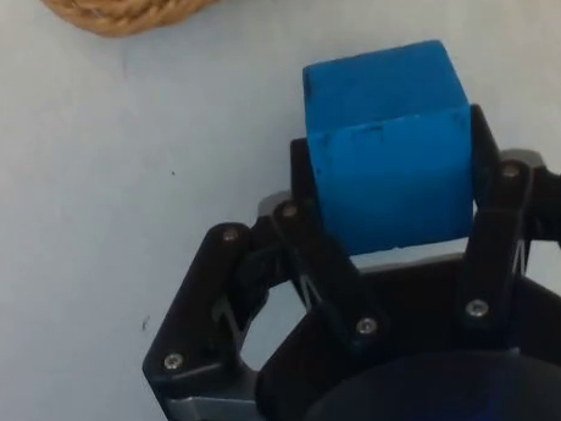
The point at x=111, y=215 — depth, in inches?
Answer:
16.7 in.
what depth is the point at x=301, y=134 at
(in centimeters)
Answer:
38.3 cm.
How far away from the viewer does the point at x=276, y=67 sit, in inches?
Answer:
14.4 in.
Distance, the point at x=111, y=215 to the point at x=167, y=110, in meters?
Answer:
0.078 m.
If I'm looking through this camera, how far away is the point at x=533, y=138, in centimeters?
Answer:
37.2 cm.
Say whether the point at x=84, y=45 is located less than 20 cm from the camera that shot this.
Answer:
No.
